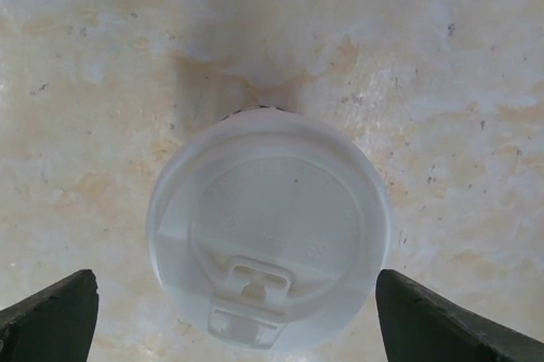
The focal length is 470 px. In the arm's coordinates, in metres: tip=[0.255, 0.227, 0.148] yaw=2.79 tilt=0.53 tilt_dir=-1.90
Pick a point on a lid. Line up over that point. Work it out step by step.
Lid: at (269, 215)
Where the gripper would land: (237, 260)
Error right in the image ≈ 0.010 m
Error up in the image ≈ 0.016 m
Image right, in the arm's axes = (cos(yaw), sin(yaw)) = (cos(2.79), sin(2.79)) = (-0.939, 0.344)
Image up, in the arm's axes = (-sin(yaw), cos(yaw)) = (-0.344, -0.939)
Move = error right × image right + error up × image up = 0.010 × (-0.939, 0.344) + 0.016 × (-0.344, -0.939) = (-0.015, -0.012) m
Goal = tip + move = (0.255, 0.227) + (-0.015, -0.012) = (0.240, 0.215) m
Distance to move = √((-0.015)² + (-0.012)²) = 0.019 m
Lined up before the move (within 0.02 m)? 0.019 < 0.02, so yes
